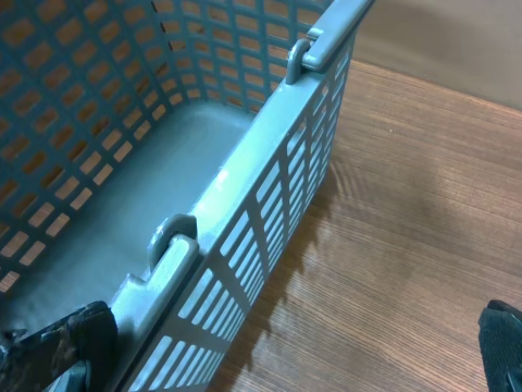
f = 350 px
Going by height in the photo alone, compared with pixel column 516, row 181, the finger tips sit lower.
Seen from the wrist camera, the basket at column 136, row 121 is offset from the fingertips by 205 millimeters to the left.
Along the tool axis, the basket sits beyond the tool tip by 364 millimeters.
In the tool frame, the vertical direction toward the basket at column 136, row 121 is down.
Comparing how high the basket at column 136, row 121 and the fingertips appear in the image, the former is higher.
